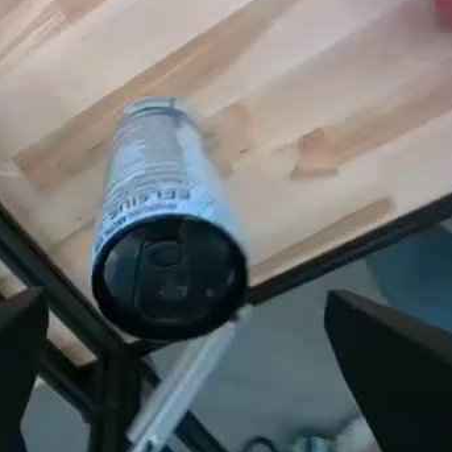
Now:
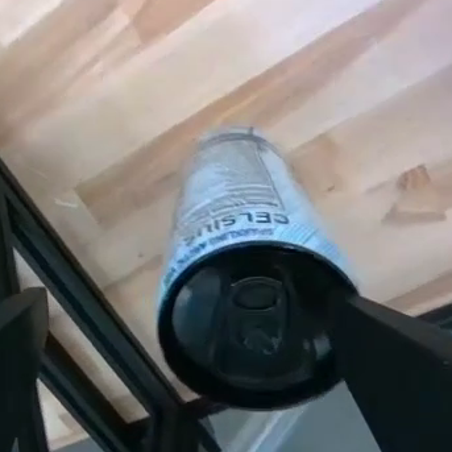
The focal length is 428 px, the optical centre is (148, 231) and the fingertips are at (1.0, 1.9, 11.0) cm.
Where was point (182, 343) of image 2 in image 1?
[113, 297]
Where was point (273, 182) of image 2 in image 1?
[183, 158]
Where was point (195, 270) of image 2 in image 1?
[118, 239]
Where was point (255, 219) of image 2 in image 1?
[163, 196]
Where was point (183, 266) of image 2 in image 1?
[109, 236]
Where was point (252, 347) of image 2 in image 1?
[166, 295]
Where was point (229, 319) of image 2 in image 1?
[148, 275]
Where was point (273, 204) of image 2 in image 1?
[179, 181]
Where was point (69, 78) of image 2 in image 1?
[0, 52]
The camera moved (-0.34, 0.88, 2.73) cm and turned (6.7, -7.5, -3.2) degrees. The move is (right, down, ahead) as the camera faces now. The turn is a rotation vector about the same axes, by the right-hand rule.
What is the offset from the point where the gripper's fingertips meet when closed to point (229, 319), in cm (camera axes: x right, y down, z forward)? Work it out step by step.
In image 1: (148, 275)
Lens distortion: small
With the camera's turn undone = (148, 275) rotated by (-6.7, 7.5, 3.2) degrees = (201, 329)
Disparity in x = 201 - 229 = -28 px
Pixels from centre = 201 - 148 = 53 px
Depth = (focal length * move right - pixels from centre * move ahead) / disparity = (428 * (-0.34) - 53 * 2.73) / (-28) = (-145.52 - 144.69) / (-28) = -290.21 / (-28) = 10.4 cm
Right of the camera = (x - centre x) * depth / focal length = (229 - 148) * 10.4 / 428 = 2.0 cm
Down from the camera = (y - centre y) * depth / focal length = (319 - 231) * 10.4 / 428 = 2.1 cm
From the fingertips = (right, down, depth) - fingertips = (2.0, 2.1, 10.4) - (1.0, 1.9, 11.0) = (1.0, 0.2, -0.6) cm
Between the fingers? yes
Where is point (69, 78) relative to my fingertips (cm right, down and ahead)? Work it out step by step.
In image 1: (0, 52)
Lens distortion: small
With the camera's turn undone = (0, 52) rotated by (-6.7, 7.5, 3.2) degrees = (73, 107)
Disparity in y = 107 - 78 = 29 px
Pixels from centre = 107 - 231 = -124 px
Depth = (focal length * move down - pixels from centre * move ahead) / disparity = (428 * 0.88 - (-124) * 2.73) / 29 = (376.64 - (-338.52)) / 29 = 715.16 / 29 = 24.7 cm
Right of the camera = (x - centre x) * depth / focal length = (69 - 148) * 24.7 / 428 = -4.6 cm
Down from the camera = (y - centre y) * depth / focal length = (78 - 231) * 24.7 / 428 = -8.8 cm
From the fingertips = (right, down, depth) - fingertips = (-4.6, -8.8, 24.7) - (1.0, 1.9, 11.0) = (-5.6, -10.7, 13.7) cm
Between the fingers? no
